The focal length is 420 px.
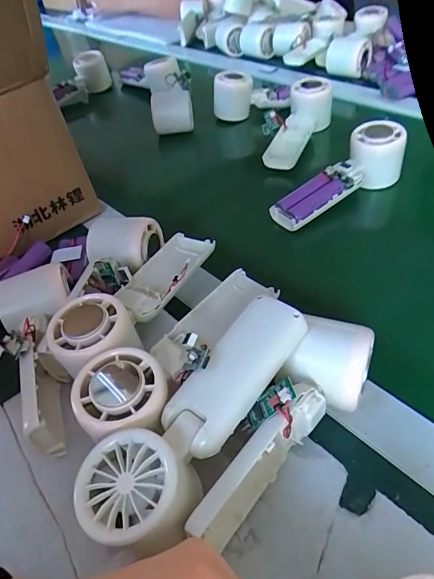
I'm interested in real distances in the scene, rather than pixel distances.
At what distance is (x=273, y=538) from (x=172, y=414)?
0.088m

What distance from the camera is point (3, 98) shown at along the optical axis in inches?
14.24

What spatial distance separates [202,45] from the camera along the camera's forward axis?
909 millimetres

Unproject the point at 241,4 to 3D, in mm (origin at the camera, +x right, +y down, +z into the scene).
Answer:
(50, -586, 861)

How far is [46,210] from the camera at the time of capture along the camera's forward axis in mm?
441

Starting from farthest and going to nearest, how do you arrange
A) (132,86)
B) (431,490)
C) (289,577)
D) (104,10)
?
(104,10) > (132,86) > (431,490) > (289,577)

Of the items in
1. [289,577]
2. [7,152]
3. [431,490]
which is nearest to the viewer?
[289,577]

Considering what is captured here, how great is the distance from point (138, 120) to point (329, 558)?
82.7 cm

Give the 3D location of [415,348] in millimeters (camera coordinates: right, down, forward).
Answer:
(283, 84, 598)

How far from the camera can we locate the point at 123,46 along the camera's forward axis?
103.1 cm

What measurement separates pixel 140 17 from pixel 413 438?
1.343m

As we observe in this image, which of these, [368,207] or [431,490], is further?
[368,207]

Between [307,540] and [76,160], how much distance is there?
1.462 feet

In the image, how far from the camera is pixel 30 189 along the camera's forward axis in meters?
0.526

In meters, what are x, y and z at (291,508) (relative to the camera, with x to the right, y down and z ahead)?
(0.043, 0.125, 0.239)

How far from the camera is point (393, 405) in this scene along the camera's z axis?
11.17 inches

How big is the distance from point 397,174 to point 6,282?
414mm

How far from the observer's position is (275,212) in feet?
1.462

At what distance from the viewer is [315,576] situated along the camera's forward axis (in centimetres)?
21.8

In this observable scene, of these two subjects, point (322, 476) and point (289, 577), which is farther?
point (322, 476)

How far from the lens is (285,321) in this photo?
264mm

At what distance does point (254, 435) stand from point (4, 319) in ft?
0.767

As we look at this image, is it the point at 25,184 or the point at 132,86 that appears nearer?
the point at 25,184
